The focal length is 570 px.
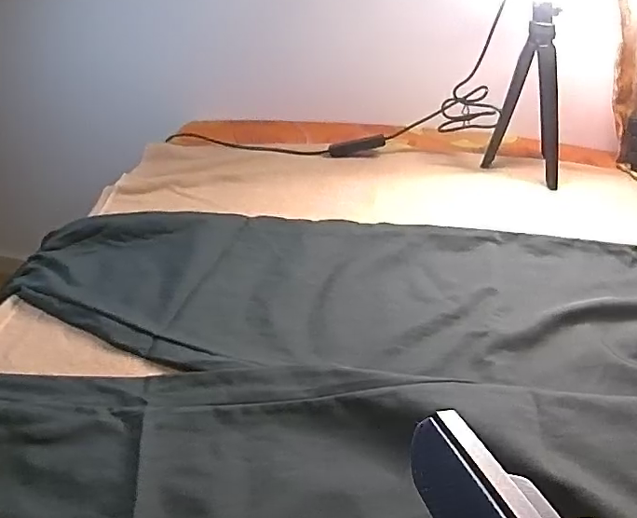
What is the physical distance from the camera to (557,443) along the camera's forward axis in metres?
0.296

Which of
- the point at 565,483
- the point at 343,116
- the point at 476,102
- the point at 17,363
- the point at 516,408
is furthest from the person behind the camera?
the point at 343,116

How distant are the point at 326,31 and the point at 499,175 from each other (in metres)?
0.268

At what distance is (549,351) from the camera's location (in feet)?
1.218

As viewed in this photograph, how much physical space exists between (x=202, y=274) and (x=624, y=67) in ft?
1.857

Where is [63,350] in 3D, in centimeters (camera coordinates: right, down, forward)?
(-18.5, 7.0, 38.5)

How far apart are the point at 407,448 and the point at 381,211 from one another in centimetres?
27.3

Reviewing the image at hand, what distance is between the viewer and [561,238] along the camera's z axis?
489 millimetres

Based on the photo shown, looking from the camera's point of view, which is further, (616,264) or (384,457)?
(616,264)

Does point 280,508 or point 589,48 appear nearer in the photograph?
point 280,508

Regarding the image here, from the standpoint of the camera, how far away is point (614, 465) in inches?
11.02

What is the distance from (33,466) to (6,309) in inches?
6.98

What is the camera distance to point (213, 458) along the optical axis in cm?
30.6

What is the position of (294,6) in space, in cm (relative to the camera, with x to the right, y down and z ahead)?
(-1.7, -30.4, 64.5)

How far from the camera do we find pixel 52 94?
0.756 metres

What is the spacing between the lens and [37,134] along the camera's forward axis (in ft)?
2.630

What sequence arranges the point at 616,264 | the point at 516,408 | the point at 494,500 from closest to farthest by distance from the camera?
the point at 494,500
the point at 516,408
the point at 616,264

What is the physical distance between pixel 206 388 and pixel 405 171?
35.1 cm

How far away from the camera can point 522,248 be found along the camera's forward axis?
18.81 inches

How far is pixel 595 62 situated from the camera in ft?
2.077

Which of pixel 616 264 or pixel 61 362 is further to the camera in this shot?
pixel 616 264

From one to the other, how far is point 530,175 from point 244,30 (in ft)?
1.266

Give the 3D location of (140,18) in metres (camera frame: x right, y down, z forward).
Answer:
(-0.223, -0.319, 0.674)
